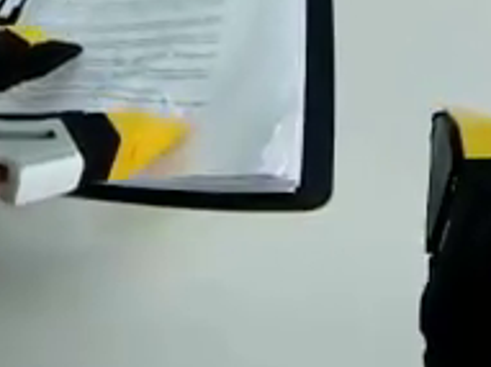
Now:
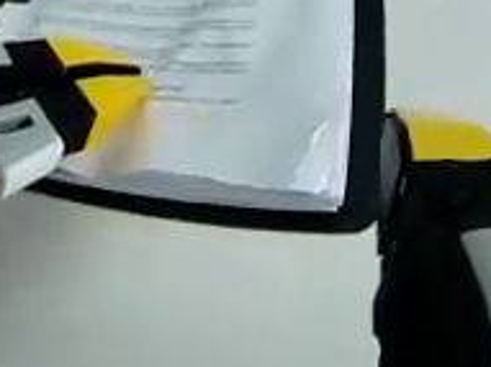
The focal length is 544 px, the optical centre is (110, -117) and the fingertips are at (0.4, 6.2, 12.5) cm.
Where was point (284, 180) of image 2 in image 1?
[249, 167]
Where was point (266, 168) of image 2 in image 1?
[234, 157]
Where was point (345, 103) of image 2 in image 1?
[300, 101]
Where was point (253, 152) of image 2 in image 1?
[222, 144]
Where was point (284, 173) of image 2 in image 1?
[249, 161]
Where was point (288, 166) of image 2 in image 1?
[253, 155]
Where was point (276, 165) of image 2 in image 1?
[243, 155]
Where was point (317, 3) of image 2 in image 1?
[275, 19]
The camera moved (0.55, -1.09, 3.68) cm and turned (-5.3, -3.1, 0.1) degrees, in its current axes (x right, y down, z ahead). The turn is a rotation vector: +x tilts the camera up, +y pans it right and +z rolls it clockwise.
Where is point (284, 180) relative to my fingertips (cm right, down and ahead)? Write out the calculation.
Same point in image 1: (249, 167)
Lens distortion: too large to triangulate
Estimated depth: about 17.9 cm
Right of the camera: about 6.7 cm
Down from the camera: about 11.5 cm
Offset = (right, down, depth) - fingertips = (6.7, 11.5, 17.9) - (0.4, 6.2, 12.5) = (6.3, 5.3, 5.4) cm
Is that point where the fingertips would close? no
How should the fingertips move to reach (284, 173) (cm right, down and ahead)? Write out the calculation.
Same point in image 1: (249, 161)
Lens distortion: too large to triangulate
Estimated depth: about 18.2 cm
Right of the camera: about 6.8 cm
Down from the camera: about 11.3 cm
Offset = (right, down, depth) - fingertips = (6.8, 11.3, 18.2) - (0.4, 6.2, 12.5) = (6.4, 5.1, 5.7) cm
Is that point where the fingertips would close? no
